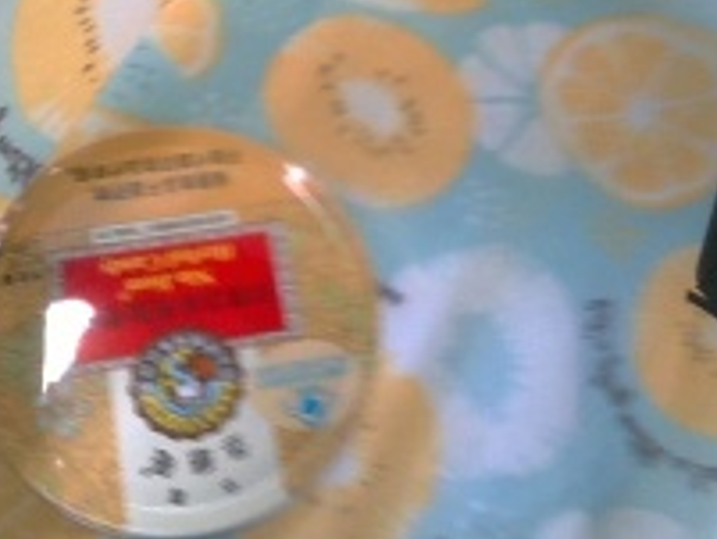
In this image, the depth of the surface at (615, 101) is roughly 188 millimeters.
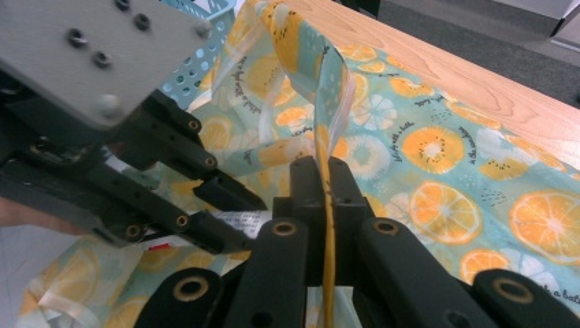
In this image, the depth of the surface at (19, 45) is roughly 74 millimeters.
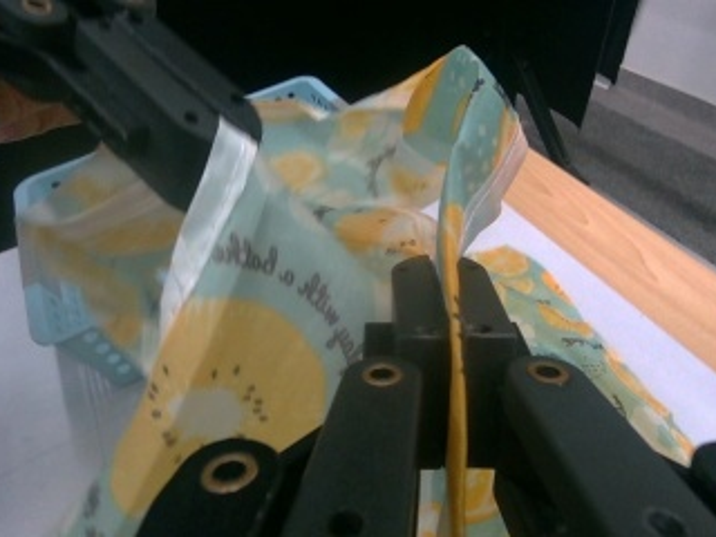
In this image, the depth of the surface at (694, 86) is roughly 1468 millimeters.
